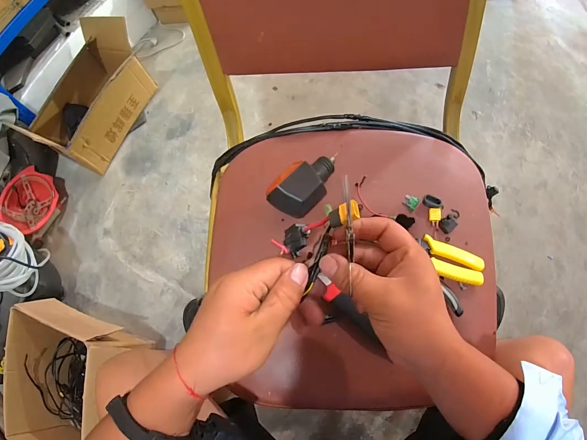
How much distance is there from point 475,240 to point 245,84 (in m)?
0.917

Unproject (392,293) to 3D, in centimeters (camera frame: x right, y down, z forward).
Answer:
(7.4, 5.5, 24.4)

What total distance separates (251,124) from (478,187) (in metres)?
0.733

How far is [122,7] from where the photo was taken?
1.050 metres

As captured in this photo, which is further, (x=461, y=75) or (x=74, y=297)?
(x=74, y=297)

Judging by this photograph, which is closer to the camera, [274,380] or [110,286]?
[274,380]

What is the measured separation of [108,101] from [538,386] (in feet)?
4.010

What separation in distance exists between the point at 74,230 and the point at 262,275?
3.479ft

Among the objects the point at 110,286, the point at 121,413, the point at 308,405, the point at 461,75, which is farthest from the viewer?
the point at 110,286

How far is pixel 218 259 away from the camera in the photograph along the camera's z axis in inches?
17.35

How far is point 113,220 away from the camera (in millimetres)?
992

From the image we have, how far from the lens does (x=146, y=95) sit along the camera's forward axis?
1081 mm

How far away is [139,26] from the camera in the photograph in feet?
4.052

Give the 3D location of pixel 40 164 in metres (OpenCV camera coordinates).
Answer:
(-0.946, -0.216, 1.005)

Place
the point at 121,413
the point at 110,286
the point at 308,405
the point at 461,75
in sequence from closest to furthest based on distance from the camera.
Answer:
the point at 121,413 < the point at 308,405 < the point at 461,75 < the point at 110,286

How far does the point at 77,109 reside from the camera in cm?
107.5

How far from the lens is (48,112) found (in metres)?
0.981

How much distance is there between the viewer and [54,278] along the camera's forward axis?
2.731 ft

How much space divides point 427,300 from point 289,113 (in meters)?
0.854

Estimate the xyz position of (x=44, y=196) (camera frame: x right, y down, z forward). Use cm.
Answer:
(-92.6, -9.5, 102.0)

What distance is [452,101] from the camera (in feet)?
1.538

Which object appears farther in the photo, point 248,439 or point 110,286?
point 110,286

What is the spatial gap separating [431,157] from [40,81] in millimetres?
1274
